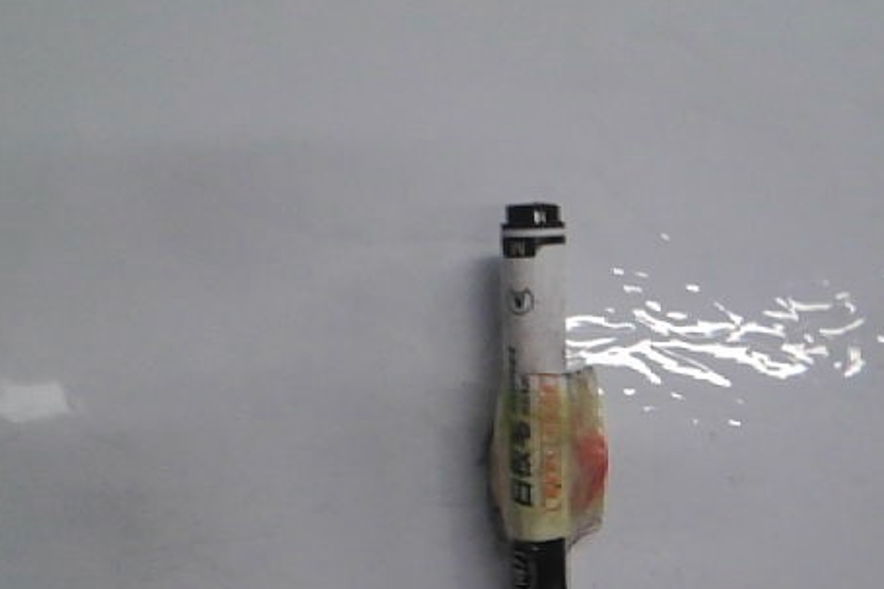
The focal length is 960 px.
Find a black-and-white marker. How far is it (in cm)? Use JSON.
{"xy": [537, 481], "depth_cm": 22.8}
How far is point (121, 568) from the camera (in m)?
0.251
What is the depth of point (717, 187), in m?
0.248
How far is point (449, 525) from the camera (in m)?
0.255
